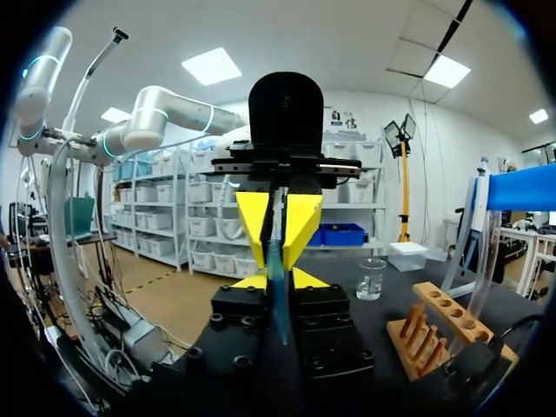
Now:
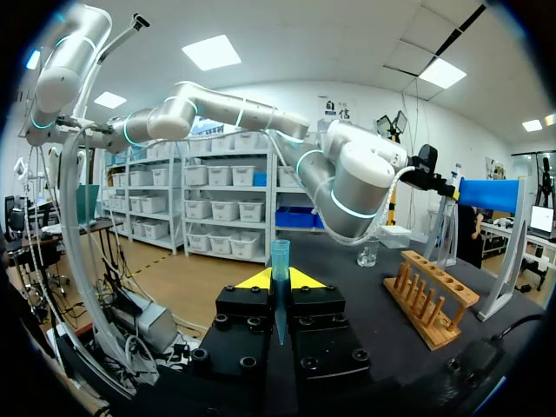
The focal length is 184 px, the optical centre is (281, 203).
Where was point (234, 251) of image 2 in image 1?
[238, 270]
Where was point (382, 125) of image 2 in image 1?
[390, 132]
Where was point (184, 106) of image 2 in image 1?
[152, 115]
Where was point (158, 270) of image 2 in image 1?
[161, 287]
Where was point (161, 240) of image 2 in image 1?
[166, 256]
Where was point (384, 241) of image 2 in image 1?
[395, 261]
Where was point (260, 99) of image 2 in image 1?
hidden
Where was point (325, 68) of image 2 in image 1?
[327, 76]
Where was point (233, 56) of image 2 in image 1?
[233, 69]
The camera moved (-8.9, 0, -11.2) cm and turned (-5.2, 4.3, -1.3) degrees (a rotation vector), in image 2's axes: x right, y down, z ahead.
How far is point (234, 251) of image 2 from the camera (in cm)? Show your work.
In image 1: (238, 270)
Lens distortion: small
With the camera's turn undone = (238, 270) rotated by (5.2, -4.3, 1.3) degrees = (223, 252)
Shift in x = 223 - 234 = -11 px
Pixels from centre = 223 - 281 = -58 px
Depth = (focal length × move right - pixels from centre × move ahead) / shift = (184 × (-8.9) - (-58) × (-11.2)) / (-11) = (-1637.6 - 649.6) / (-11) = -2287.2 / (-11) = 207.9 cm
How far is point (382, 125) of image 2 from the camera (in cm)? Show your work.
In image 1: (390, 132)
Lens distortion: too large to triangulate
Depth ≈ 183.8 cm
